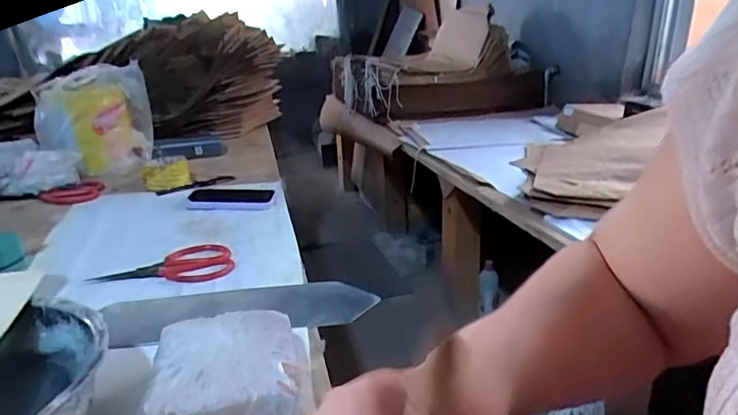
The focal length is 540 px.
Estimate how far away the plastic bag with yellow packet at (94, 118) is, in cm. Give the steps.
Edges: (34, 118), (152, 118)
Actual size parallel to the image plane ≈ 26.9 cm
Apparent size = 152 - 34 = 118 px
Distance from the camera = focal length * actual size / apparent size = 540 * 26.9 / 118 = 123.1 cm
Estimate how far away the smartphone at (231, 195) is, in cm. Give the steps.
Edges: (188, 195), (273, 195)
Actual size parallel to the image plane ≈ 16.1 cm
Apparent size = 273 - 188 = 85 px
Distance from the camera = focal length * actual size / apparent size = 540 * 16.1 / 85 = 102.3 cm
